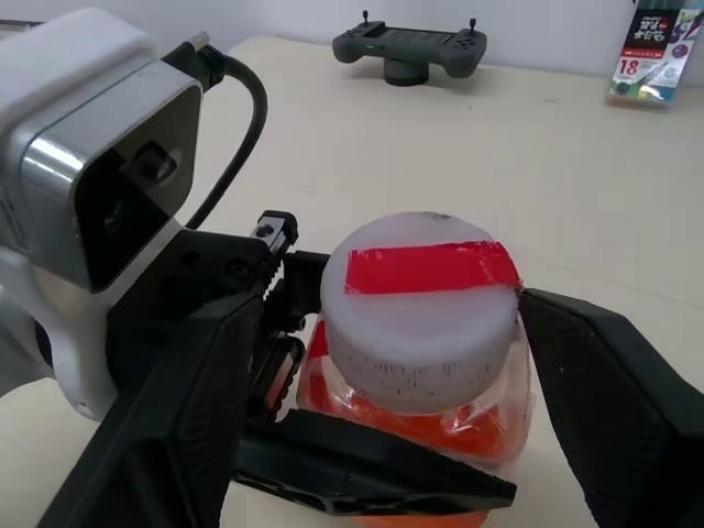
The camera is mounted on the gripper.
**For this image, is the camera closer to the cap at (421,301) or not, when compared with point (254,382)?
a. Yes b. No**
a.

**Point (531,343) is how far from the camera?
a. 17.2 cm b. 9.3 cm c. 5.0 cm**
b.

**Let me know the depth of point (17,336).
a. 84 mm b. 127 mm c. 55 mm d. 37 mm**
b.

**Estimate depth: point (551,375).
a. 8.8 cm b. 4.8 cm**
a.

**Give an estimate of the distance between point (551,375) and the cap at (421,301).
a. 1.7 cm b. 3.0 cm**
b.

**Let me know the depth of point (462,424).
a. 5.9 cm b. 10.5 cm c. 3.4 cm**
b.

